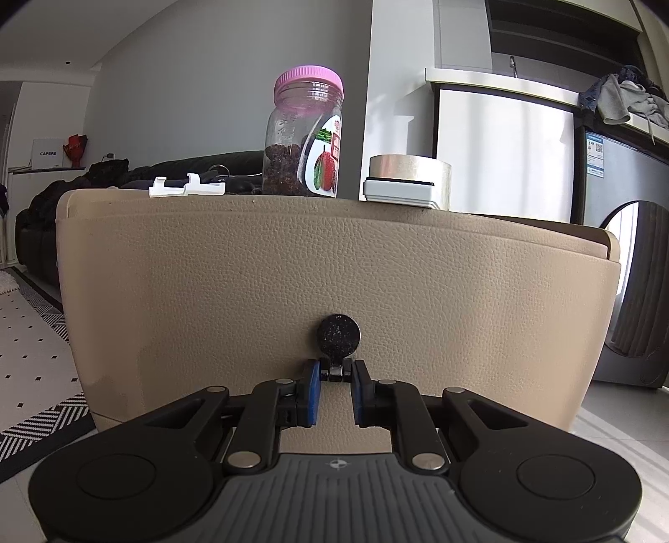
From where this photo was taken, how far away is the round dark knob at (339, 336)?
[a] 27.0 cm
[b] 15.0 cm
b

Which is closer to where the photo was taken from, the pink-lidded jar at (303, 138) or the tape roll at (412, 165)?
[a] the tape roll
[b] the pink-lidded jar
b

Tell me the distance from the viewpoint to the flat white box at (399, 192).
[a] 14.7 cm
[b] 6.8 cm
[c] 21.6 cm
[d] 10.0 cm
a

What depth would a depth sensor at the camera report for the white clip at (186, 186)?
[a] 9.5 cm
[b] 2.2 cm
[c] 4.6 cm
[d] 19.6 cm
d

